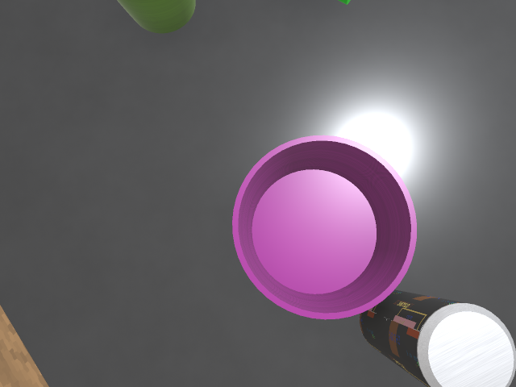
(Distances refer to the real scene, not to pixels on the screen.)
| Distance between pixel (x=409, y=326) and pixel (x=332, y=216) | 13.5cm |
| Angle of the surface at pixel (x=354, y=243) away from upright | 90 degrees |
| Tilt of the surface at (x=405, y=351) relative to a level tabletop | 90 degrees |
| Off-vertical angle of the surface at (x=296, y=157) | 10 degrees |
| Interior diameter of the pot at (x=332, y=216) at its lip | 12.8cm |
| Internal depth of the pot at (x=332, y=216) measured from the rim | 5.6cm |
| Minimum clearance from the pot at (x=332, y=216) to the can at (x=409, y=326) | 0.5cm |
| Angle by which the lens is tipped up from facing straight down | 10 degrees |
